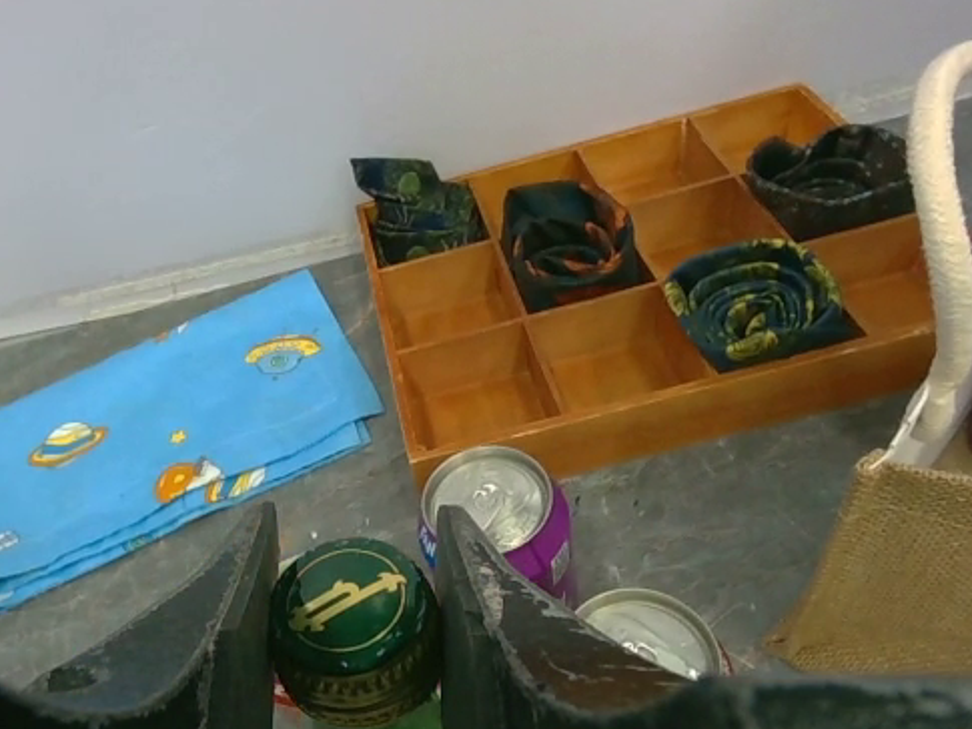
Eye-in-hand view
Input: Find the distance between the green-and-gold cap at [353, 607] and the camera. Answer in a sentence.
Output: The estimated depth of the green-and-gold cap at [353, 607] from the camera is 116 mm.
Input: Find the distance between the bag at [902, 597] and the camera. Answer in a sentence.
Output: The estimated depth of the bag at [902, 597] from the camera is 291 mm.
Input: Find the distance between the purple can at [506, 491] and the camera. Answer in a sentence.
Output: The estimated depth of the purple can at [506, 491] from the camera is 325 mm.
